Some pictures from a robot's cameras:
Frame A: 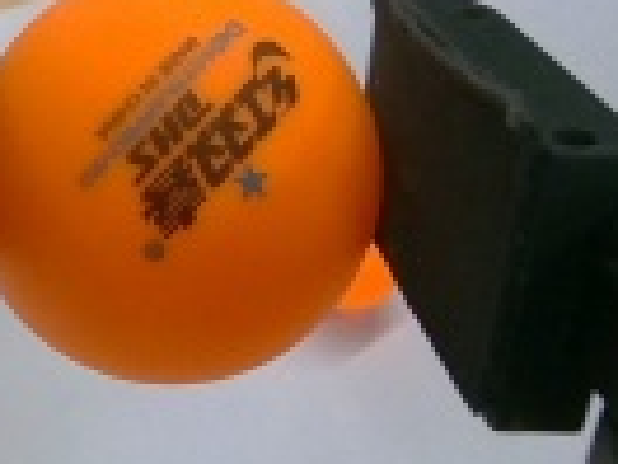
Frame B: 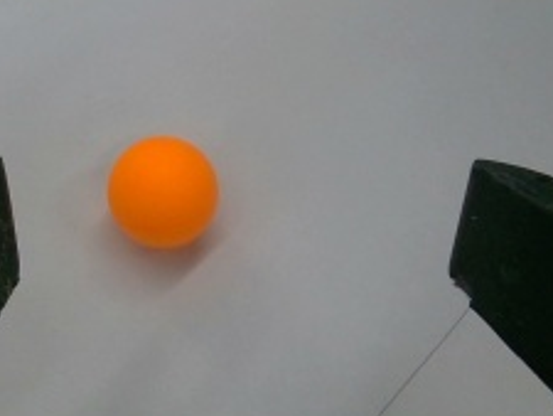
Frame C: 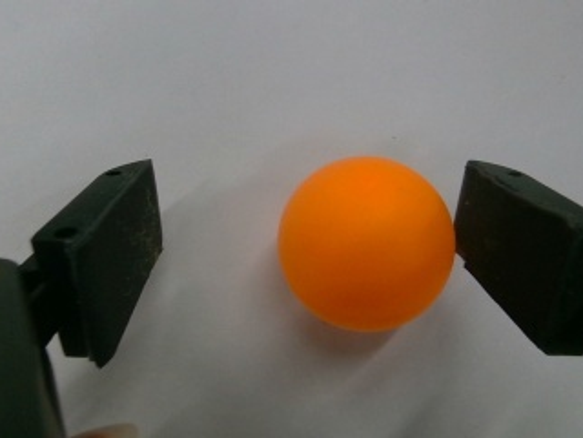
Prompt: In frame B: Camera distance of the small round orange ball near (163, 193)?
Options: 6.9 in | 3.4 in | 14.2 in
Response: 6.9 in

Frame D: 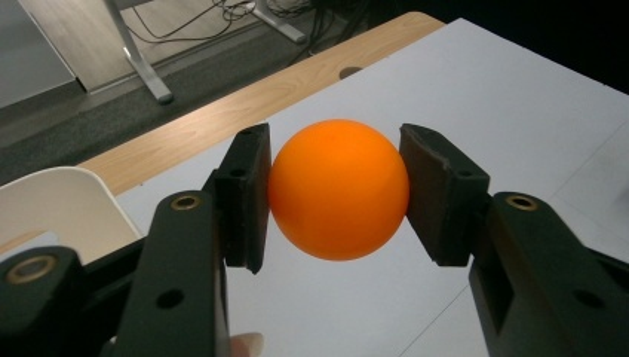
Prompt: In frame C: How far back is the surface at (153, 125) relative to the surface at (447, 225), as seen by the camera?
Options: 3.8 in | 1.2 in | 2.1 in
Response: 1.2 in

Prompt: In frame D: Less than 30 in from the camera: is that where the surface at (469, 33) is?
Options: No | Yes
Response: Yes

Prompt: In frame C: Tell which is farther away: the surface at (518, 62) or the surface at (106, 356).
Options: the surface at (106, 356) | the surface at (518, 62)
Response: the surface at (518, 62)

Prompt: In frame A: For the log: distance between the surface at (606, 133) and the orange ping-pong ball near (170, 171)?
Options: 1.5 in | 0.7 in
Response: 1.5 in

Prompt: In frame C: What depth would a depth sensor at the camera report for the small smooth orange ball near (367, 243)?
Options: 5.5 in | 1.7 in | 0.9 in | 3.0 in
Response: 3.0 in

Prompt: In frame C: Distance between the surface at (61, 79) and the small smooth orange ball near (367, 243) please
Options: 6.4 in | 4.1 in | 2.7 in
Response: 4.1 in

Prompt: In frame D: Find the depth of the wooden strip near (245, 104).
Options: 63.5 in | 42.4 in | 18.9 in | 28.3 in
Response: 18.9 in

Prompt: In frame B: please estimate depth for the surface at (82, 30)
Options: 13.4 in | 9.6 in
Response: 9.6 in

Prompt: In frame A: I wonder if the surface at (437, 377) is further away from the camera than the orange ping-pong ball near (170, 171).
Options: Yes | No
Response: Yes

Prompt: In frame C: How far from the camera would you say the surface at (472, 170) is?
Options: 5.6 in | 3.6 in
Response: 3.6 in

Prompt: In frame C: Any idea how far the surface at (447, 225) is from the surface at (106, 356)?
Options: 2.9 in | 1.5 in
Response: 2.9 in

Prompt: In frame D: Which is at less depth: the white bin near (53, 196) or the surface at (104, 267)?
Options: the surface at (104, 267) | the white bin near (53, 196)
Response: the surface at (104, 267)

